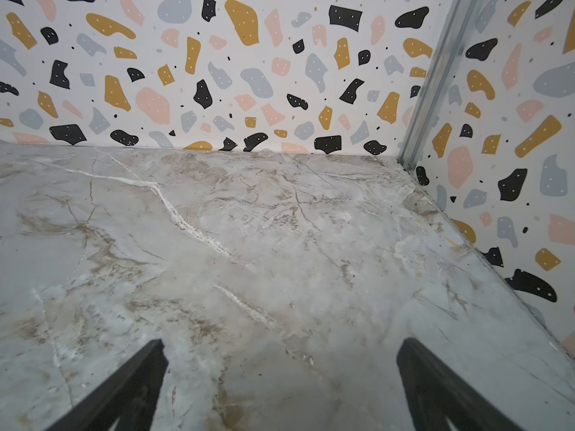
Q1. Checking: how far is the point at [96, 337] from my camera right now?
A: 187 millimetres B: 335 millimetres
A1. A: 187 millimetres

Q2. For the point at [196, 407] and the point at [373, 168], whose distance to the camera is larger?
A: the point at [196, 407] B: the point at [373, 168]
A2. B: the point at [373, 168]

Q3. From the camera's point of view, which is nearer: the point at [373, 182] or the point at [309, 244]?
A: the point at [309, 244] B: the point at [373, 182]
A3. A: the point at [309, 244]

Q4. Estimate the distance between the camera and the point at [324, 144].
A: 248 millimetres B: 494 millimetres
A4. B: 494 millimetres

Q5. Give me the direct distance from the point at [196, 407] to the point at [96, 337].
A: 139 millimetres B: 97 millimetres
A5. B: 97 millimetres

Q6. Please determine how far apart the point at [373, 182] and the point at [324, 144] are.
A: 36 millimetres B: 72 millimetres C: 145 millimetres
A6. C: 145 millimetres

Q7. Give me the direct distance from the point at [373, 168] to the point at [309, 244].
A: 223 millimetres B: 27 millimetres C: 110 millimetres D: 54 millimetres
A7. A: 223 millimetres

Q8. How much distance separates the camera from the point at [135, 66]?
A: 397 millimetres B: 232 millimetres
A8. A: 397 millimetres

